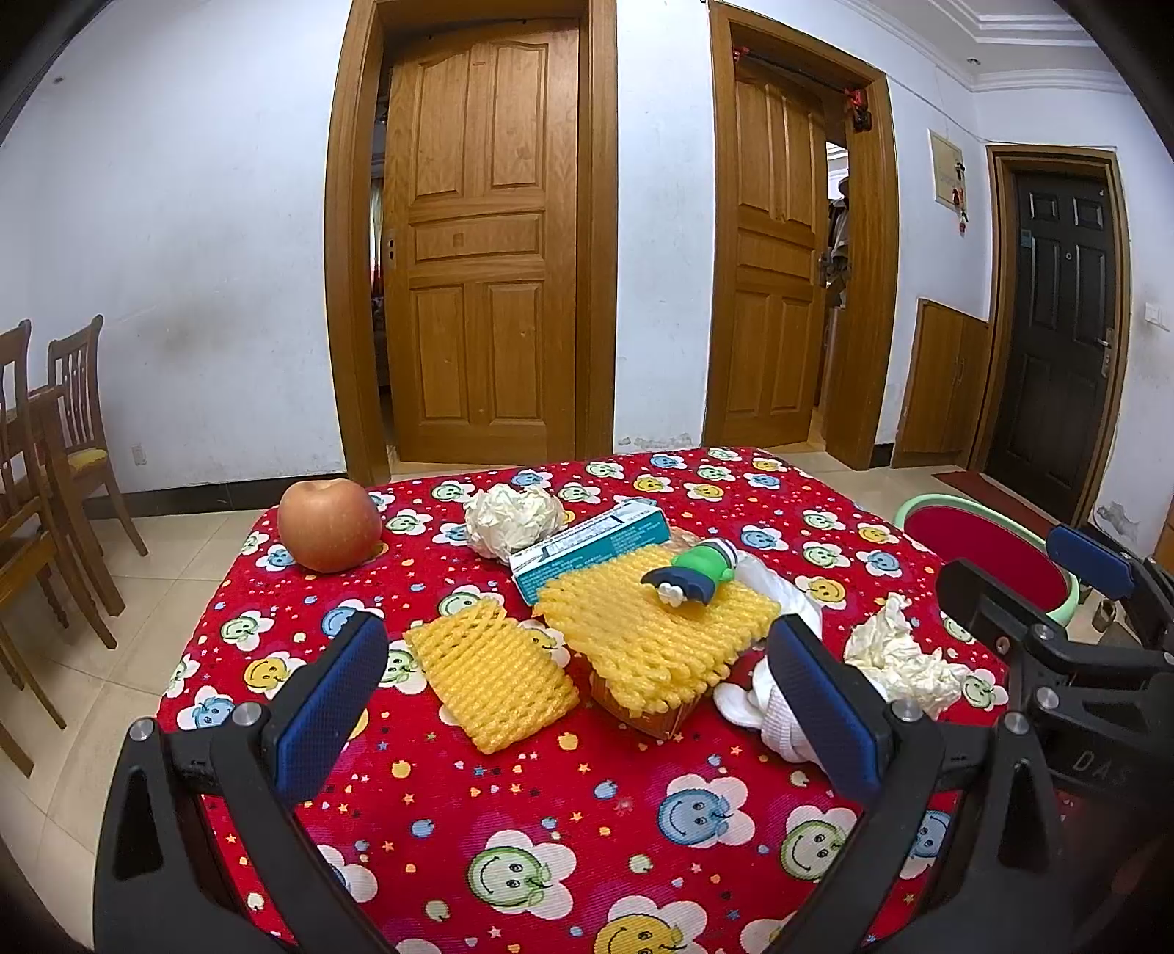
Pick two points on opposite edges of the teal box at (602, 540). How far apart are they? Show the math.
Physical span ≈ 8.8 cm
Edge pixels: (515, 583), (662, 512)
Span in the image = sqrt((662 - 515)^2 + (583 - 512)^2) = 163 px
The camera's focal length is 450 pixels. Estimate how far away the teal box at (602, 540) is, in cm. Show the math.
Depth = focal length * physical span / span in the image = 450 * 8.8 / 163 = 24.3 cm
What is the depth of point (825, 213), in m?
1.75
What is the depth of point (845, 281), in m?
1.91
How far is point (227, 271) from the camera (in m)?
1.08
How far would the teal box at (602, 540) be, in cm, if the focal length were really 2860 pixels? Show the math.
Depth = focal length * physical span / span in the image = 2860 * 8.8 / 163 = 154.4 cm
